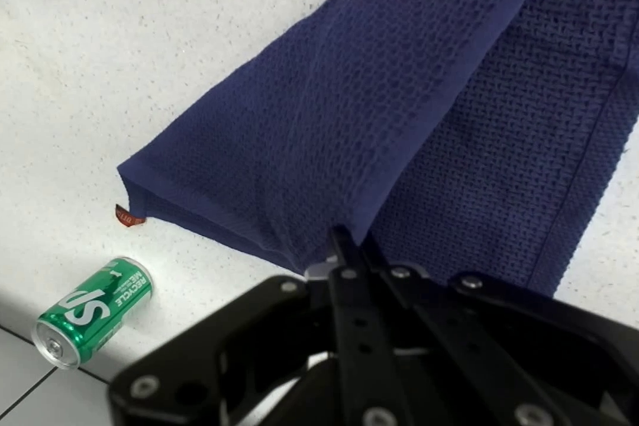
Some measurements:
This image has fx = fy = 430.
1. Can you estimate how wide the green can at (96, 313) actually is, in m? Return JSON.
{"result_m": 0.055}
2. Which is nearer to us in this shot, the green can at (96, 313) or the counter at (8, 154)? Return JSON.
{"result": "green can"}
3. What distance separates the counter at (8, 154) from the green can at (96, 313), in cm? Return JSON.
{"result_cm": 20.6}
